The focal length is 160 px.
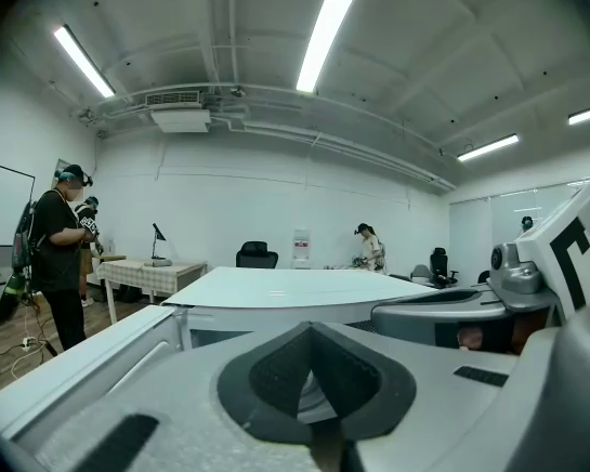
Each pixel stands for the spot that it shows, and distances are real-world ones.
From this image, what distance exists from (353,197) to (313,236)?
1079 mm

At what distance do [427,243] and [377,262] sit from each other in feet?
6.37

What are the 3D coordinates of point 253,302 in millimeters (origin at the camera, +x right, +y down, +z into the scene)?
(-53, 84, 196)

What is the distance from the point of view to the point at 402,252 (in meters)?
3.03

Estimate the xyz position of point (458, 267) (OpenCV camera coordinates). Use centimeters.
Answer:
(393.7, 74.5, 283.2)

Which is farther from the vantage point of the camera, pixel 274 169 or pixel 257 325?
pixel 274 169

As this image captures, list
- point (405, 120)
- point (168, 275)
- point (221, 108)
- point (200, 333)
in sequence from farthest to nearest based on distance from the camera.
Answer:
point (405, 120)
point (221, 108)
point (168, 275)
point (200, 333)

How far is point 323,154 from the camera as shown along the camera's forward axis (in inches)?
110.90

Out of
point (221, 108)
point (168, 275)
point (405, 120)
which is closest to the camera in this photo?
point (168, 275)

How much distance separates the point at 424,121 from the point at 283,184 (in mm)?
3175

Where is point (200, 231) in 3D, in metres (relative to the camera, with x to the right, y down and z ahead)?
(-1.472, -0.084, 2.399)

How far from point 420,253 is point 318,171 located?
2.94 metres

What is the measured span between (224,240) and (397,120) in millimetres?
3904

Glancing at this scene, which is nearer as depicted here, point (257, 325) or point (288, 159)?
point (257, 325)

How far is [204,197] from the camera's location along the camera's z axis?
2427 millimetres

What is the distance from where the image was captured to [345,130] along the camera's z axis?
8.599 feet

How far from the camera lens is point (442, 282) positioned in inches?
103.74

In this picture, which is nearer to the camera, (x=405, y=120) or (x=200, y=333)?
(x=200, y=333)

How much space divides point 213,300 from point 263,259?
1610 mm

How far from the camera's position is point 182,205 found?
2.36 meters

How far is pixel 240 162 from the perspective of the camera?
2.55 m

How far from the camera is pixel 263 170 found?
261.3cm

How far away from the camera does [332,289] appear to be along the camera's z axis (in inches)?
10.46
